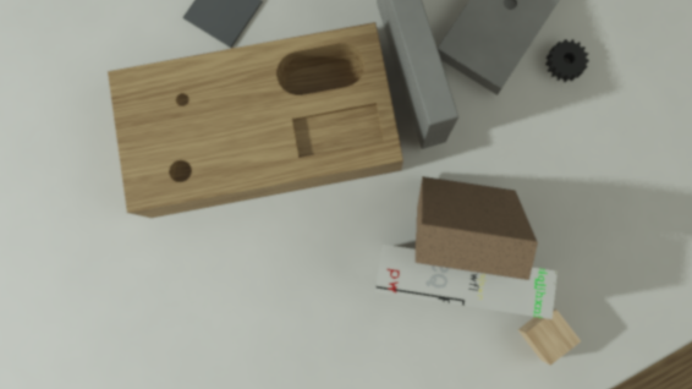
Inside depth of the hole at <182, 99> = 0.6 cm
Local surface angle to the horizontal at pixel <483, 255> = 25°
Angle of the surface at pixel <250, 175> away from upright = 90°
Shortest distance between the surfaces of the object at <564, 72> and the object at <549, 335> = 18.1 cm
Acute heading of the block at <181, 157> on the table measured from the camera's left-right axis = 10°
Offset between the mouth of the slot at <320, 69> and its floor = 4.0 cm
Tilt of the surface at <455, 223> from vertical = 26°
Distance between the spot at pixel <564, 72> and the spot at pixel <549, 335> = 20.4 cm
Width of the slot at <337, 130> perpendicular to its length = 3.0 cm
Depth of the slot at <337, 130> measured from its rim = 0.7 cm
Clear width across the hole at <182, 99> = 1.0 cm
